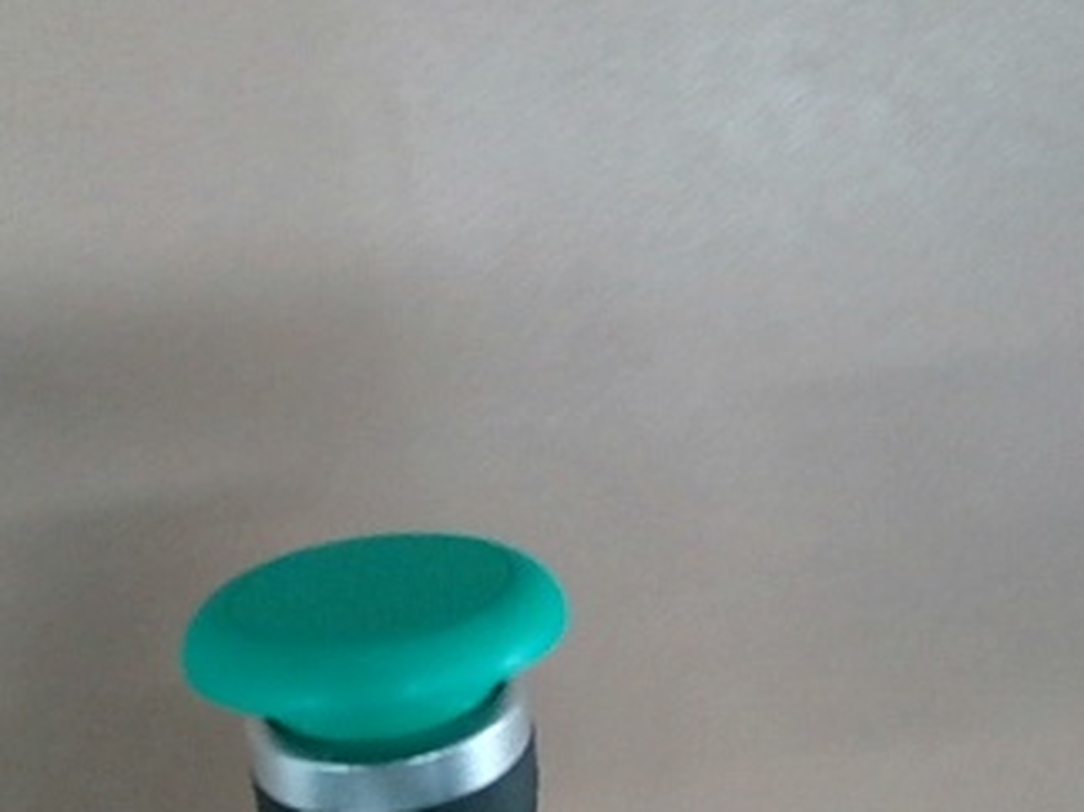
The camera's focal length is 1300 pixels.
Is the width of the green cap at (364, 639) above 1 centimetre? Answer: Yes
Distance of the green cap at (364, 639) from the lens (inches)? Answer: The distance between the lens and the green cap at (364, 639) is 5.0 inches.
